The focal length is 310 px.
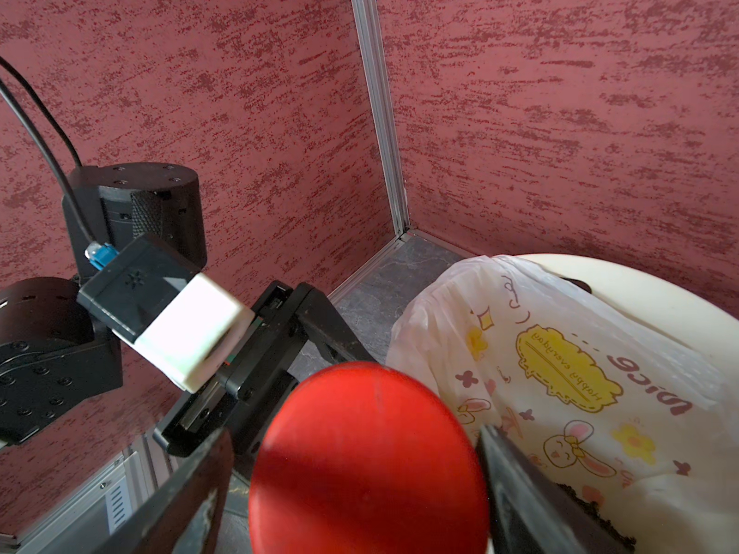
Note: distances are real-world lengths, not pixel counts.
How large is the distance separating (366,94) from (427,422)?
2.319 feet

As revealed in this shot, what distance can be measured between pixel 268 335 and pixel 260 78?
498 mm

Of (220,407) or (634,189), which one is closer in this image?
(220,407)

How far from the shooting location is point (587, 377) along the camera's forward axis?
1.098 feet

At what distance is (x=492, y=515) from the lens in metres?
0.090

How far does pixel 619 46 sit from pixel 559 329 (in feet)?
1.045

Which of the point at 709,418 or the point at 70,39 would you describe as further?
the point at 70,39

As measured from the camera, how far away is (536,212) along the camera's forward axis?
1.930 feet

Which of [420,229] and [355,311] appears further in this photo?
[420,229]

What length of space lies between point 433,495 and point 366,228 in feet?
2.525

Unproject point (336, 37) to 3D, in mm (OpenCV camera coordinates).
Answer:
(-63, -419, 571)

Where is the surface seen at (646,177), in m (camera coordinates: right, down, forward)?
(0.367, -0.123, 0.434)

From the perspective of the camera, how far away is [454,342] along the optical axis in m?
0.321

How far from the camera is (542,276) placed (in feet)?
1.024

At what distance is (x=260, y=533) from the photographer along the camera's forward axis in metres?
0.076

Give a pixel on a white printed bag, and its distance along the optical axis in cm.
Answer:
(584, 384), 34.0 cm

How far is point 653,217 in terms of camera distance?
0.459m

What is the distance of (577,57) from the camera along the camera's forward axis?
0.408 m
